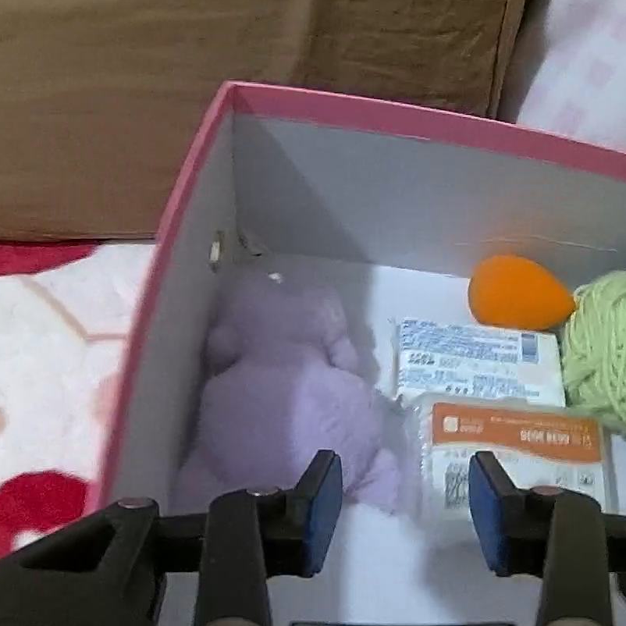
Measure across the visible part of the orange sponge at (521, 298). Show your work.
Real size ~ 3.4 cm
Opposite edges: (518, 329), (527, 259)
Size in pixels = sqrt((527 - 518)**2 + (329 - 259)**2) = 71 px
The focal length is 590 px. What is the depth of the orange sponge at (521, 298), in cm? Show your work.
Distance = focal length * real size / size in pixels = 590 * 3.4 / 71 = 28.3 cm
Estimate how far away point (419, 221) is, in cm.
26.8
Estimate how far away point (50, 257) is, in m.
0.265
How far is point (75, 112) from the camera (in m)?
0.223
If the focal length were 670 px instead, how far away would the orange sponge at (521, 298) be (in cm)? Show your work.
Distance = focal length * real size / size in pixels = 670 * 3.4 / 71 = 32.1 cm
